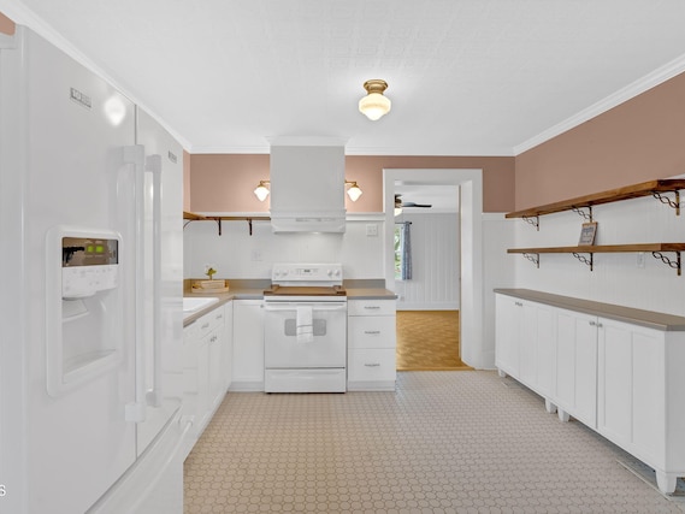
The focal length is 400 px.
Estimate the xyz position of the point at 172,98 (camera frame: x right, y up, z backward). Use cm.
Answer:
(-125, 117, -290)

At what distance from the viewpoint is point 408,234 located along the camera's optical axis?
28.7 feet

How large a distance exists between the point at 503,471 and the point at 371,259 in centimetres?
244

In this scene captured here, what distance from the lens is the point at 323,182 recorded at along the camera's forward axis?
3837 millimetres

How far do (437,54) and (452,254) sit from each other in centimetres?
685

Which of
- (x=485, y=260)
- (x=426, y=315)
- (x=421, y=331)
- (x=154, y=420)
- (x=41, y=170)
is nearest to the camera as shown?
(x=41, y=170)

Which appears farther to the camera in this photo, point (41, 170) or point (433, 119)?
point (433, 119)

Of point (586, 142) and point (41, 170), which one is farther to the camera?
point (586, 142)

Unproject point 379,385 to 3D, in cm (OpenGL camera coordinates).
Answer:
(34, -118, -368)

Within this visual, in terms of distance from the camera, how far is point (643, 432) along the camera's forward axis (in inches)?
88.7

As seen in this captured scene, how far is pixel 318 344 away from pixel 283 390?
514 mm

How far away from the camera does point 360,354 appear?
366 centimetres

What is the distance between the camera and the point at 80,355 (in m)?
0.94

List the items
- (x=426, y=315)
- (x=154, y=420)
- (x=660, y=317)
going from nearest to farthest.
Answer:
(x=154, y=420) < (x=660, y=317) < (x=426, y=315)

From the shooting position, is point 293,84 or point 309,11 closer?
point 309,11

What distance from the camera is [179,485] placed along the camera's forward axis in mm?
1431

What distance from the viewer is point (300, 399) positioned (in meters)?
3.48

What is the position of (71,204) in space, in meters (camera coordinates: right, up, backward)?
(-0.61, 0.12, -0.88)

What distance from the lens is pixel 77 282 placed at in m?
0.88

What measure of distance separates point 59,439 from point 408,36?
7.38ft

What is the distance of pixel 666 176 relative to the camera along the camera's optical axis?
263 centimetres

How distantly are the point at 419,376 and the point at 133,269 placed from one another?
3544 millimetres

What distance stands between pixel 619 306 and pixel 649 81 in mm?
1508
